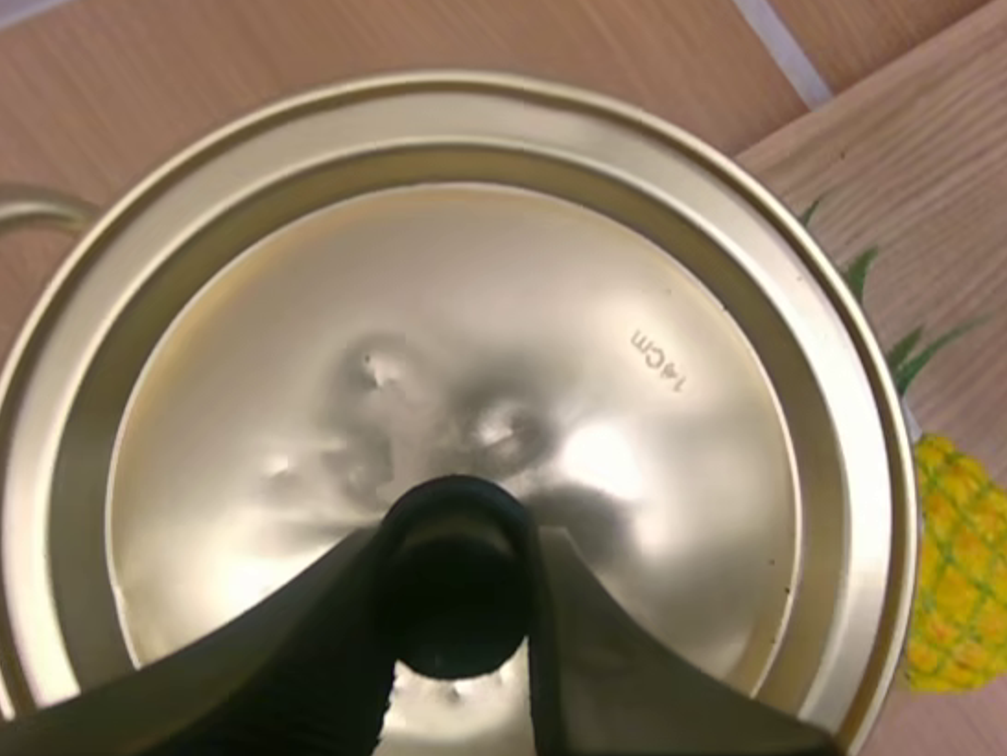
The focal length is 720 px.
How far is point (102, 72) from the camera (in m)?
0.210
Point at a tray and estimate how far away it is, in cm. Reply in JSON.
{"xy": [967, 212], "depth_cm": 25.3}
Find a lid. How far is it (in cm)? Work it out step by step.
Location: (672, 399)
Edges: (5, 384), (899, 419)
Size in the image = √((899 − 5)² + (419 − 384)²) = 895 px
Real size ≈ 16.3 cm
Distance from the camera = focal length × real size ÷ size in the image = 720 × 16.3 ÷ 895 = 13.1 cm
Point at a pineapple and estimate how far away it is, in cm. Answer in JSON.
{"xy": [971, 565], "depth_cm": 16.8}
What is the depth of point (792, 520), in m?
0.144
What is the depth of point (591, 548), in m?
0.141
